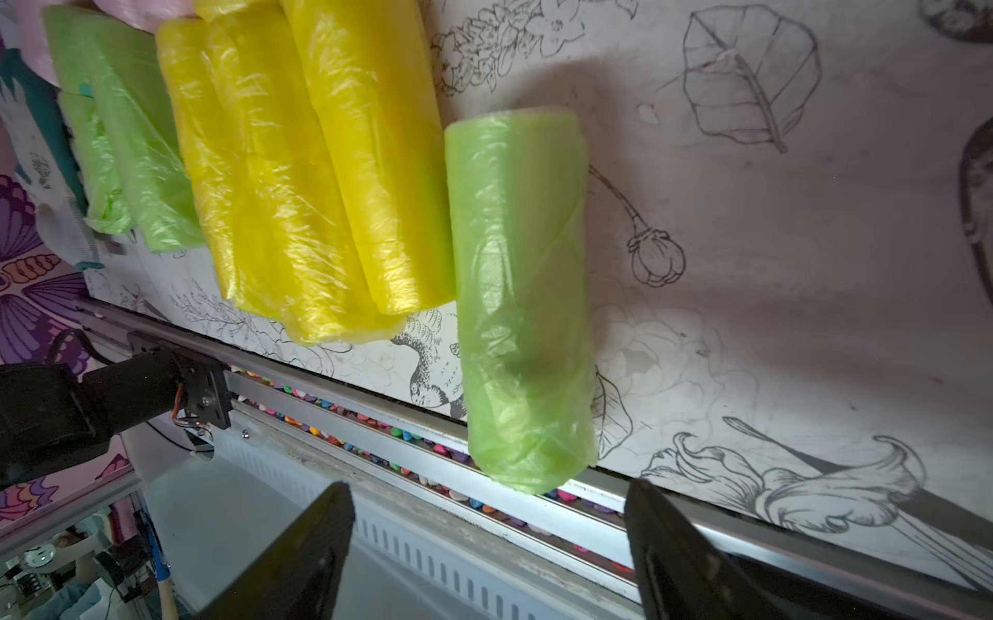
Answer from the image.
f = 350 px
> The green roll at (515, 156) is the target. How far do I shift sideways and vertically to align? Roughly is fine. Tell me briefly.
Shift 1 centimetre to the right and 8 centimetres up.
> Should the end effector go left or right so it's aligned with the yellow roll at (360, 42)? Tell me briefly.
left
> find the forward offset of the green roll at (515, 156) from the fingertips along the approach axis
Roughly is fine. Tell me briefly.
Approximately 6 centimetres.
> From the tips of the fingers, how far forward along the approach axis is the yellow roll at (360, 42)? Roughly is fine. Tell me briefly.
9 centimetres ahead.
